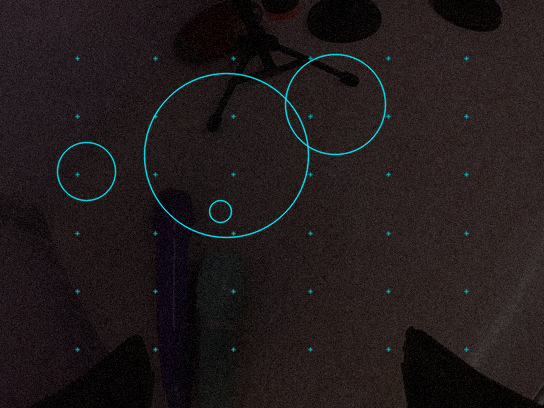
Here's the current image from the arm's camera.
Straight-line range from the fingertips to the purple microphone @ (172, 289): 8.3 inches.
